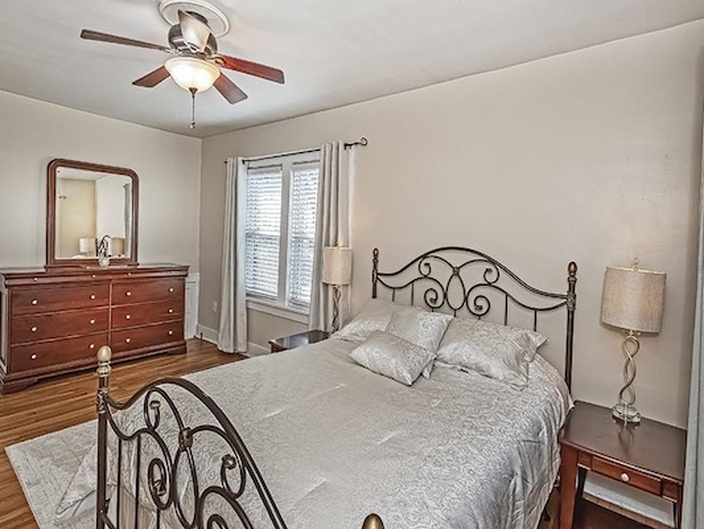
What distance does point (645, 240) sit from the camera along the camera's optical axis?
2.37 metres

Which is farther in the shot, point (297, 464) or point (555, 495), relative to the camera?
point (555, 495)

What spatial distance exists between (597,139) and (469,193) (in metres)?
0.84

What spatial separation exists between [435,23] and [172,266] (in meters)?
3.81

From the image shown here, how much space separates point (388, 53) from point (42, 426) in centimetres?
365

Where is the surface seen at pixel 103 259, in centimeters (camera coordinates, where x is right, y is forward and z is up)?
(-273, 432, 6)

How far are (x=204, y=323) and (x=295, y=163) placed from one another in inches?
103

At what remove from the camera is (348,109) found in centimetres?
371

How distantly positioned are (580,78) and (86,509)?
3730 millimetres

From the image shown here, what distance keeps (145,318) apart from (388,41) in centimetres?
377

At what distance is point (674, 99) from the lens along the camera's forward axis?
7.41 ft

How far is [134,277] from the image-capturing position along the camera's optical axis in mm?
4302

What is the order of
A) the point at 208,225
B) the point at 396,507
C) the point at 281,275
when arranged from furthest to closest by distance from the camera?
the point at 208,225
the point at 281,275
the point at 396,507

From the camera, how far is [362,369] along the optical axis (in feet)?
8.21

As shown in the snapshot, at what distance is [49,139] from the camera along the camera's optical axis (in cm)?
397

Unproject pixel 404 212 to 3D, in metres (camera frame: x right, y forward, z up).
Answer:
(0.43, 3.37, 0.44)

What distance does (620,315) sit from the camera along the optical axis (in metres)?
2.21

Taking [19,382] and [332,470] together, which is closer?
[332,470]

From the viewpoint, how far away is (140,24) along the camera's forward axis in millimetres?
2220

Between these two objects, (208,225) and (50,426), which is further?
(208,225)

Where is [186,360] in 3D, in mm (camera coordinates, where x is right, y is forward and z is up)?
(-1888, 4583, -1083)

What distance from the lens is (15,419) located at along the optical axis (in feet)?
9.98

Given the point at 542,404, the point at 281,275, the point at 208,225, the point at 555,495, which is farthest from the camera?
the point at 208,225
